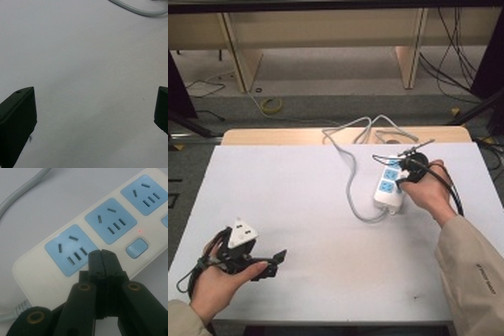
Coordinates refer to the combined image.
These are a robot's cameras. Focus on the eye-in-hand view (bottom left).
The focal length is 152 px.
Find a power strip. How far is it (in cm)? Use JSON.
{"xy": [107, 234], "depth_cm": 12.7}
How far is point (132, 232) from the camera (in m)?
0.13
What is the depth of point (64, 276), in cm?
11.8
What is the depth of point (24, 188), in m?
0.17
